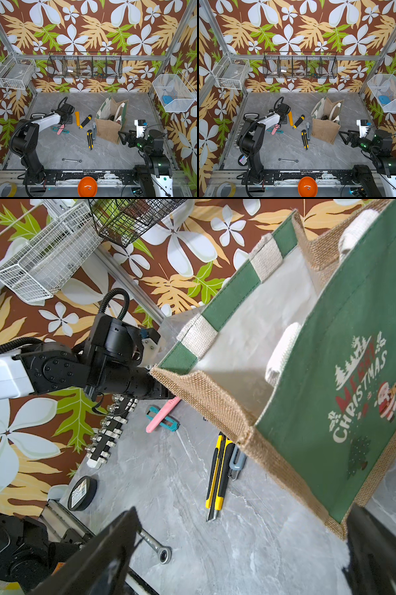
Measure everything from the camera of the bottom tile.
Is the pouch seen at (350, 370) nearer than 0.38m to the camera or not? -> yes
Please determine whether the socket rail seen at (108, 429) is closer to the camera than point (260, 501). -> no
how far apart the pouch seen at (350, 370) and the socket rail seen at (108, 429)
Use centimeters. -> 70.1cm
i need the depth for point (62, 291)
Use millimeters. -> 799mm
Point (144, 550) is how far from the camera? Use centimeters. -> 44.2cm
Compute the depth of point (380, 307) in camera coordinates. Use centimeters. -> 18.1cm
